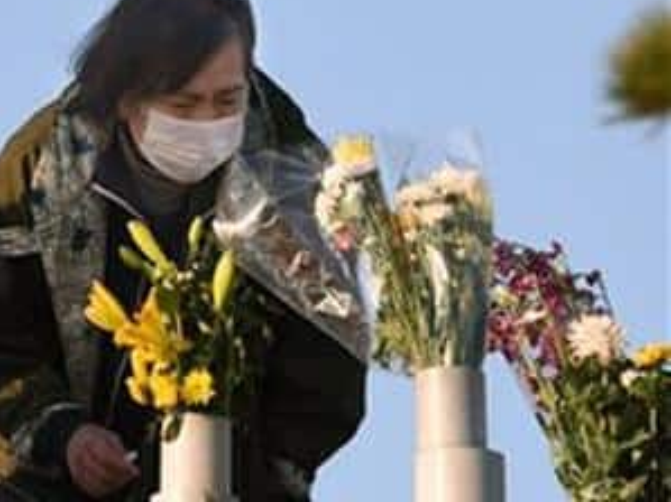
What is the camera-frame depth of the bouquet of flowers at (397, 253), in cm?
1033.5
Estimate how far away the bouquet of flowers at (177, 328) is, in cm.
1038.9
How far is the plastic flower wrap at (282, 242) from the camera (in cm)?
1085.5
